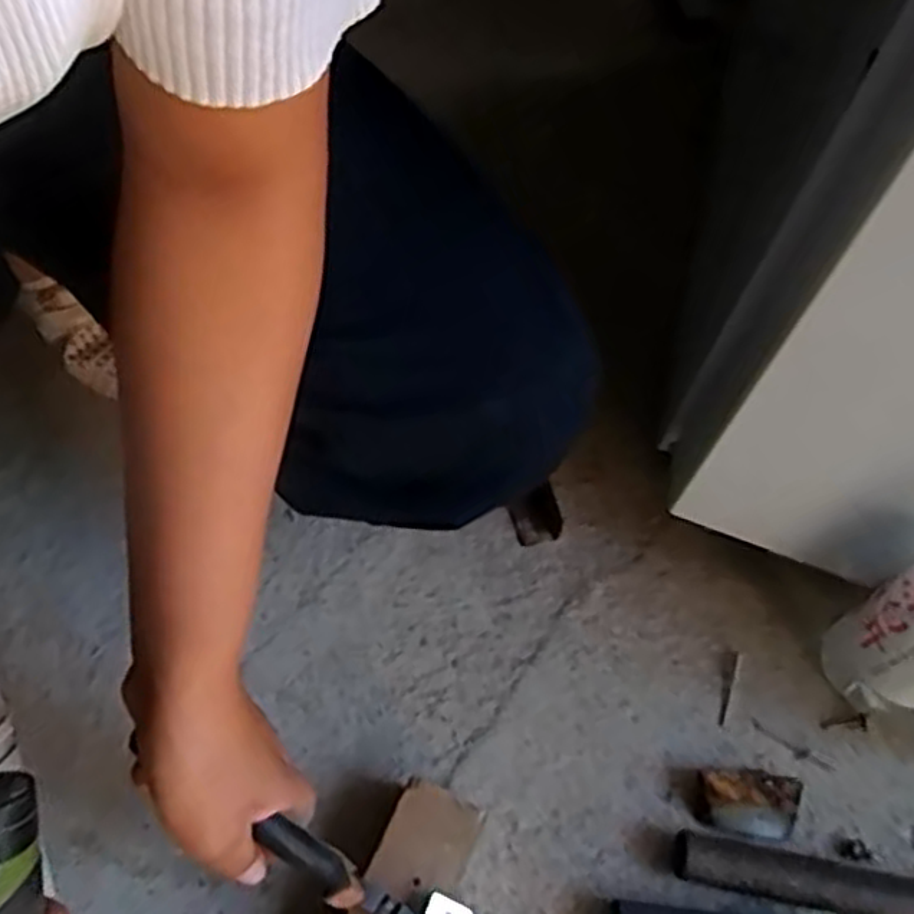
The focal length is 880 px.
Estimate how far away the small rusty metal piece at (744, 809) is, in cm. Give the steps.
Endpoints: (700, 784), (800, 803)
True size ≈ 6.1 cm
Apparent size = √((800 - 700)² + (803 - 784)²) = 102 px
Depth = focal length · true size / apparent size = 880 · 6.1 / 102 = 52.6 cm
